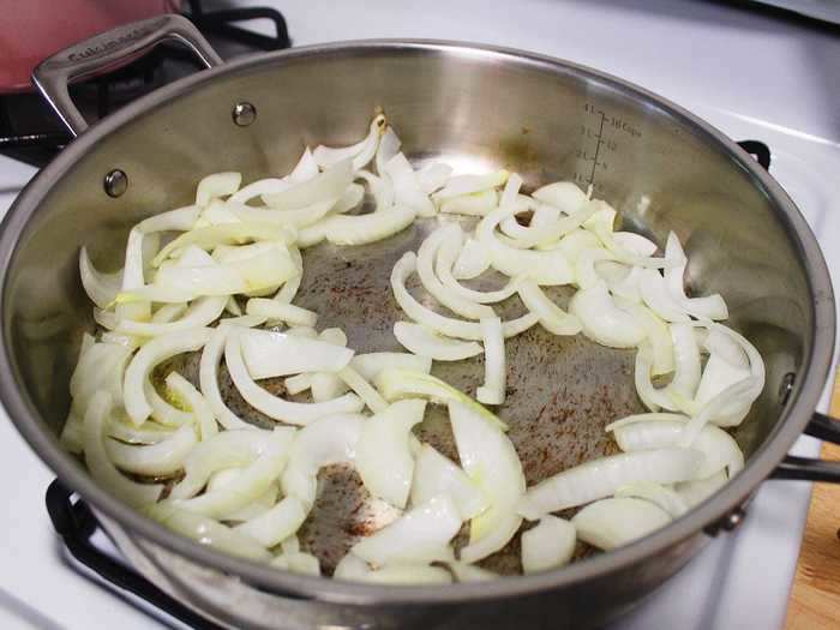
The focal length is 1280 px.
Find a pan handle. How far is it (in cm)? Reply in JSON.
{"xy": [109, 58], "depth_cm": 52.8}
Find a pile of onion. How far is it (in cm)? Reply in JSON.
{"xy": [383, 397], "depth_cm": 51.6}
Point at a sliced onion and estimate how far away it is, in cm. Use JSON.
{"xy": [609, 478], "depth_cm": 48.1}
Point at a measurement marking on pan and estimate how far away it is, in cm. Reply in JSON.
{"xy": [600, 142], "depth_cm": 58.6}
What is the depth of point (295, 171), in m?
0.607
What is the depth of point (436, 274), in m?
0.571
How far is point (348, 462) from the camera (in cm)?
50.1
